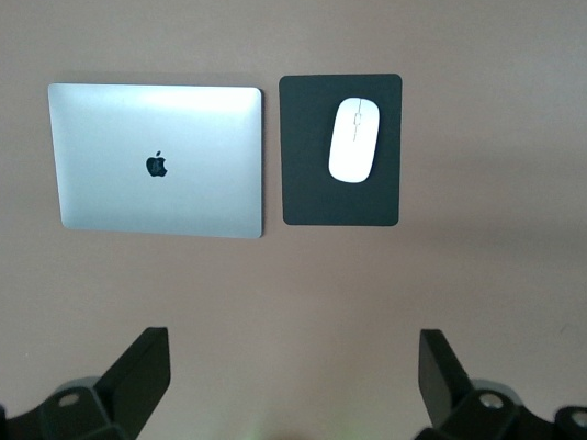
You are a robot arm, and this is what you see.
Would a rightward swipe starting at the white mouse, as seen by the camera, head toward the silver laptop? Format: JSON
Answer: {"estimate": "no"}
Starting at the silver laptop in the picture, which direction, right or left, leads horizontally to the white mouse? Format: JSON
Answer: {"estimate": "right"}
If both were equally far from the lens, would the white mouse block less of the view behind it than the silver laptop? Format: JSON
Answer: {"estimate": "yes"}
Which of the silver laptop or the white mouse would be the wrong answer to 'which is smaller in real life?'
Format: JSON
Answer: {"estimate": "the silver laptop"}
